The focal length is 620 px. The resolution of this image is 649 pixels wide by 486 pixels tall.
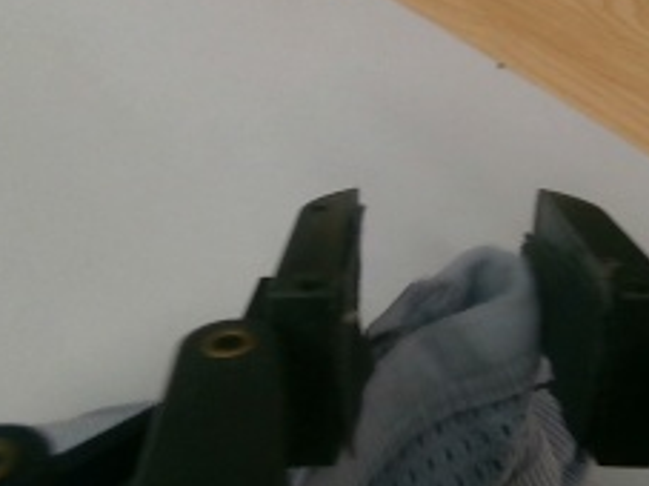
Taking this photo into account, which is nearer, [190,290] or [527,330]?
[527,330]

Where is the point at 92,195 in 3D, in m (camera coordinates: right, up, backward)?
(-0.077, 0.016, -0.215)

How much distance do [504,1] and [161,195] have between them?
16.9 centimetres

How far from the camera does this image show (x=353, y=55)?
0.232 meters

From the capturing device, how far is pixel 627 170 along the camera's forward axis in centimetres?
18.7

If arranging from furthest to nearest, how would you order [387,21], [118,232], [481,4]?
[481,4]
[387,21]
[118,232]

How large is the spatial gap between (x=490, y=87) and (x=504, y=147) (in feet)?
0.090

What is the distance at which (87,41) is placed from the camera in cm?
25.9

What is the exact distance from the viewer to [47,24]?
269 mm

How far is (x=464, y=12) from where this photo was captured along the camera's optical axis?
26.3 centimetres

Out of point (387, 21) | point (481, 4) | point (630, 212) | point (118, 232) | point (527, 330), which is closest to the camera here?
point (527, 330)

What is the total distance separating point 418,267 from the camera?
0.182 meters

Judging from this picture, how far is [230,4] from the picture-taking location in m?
0.259

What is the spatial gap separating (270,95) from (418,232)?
0.263 ft

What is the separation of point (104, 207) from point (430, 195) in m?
0.107

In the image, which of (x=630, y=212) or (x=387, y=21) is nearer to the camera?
(x=630, y=212)

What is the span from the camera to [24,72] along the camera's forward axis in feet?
0.832

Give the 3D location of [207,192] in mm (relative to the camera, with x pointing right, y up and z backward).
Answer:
(-38, 17, -208)

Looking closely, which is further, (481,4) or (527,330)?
(481,4)

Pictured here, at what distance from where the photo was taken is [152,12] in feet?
0.862

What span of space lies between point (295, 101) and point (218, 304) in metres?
0.081

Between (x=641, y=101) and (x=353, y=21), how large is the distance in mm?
116

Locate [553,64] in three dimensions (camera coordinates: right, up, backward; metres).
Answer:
(0.092, 0.072, -0.240)
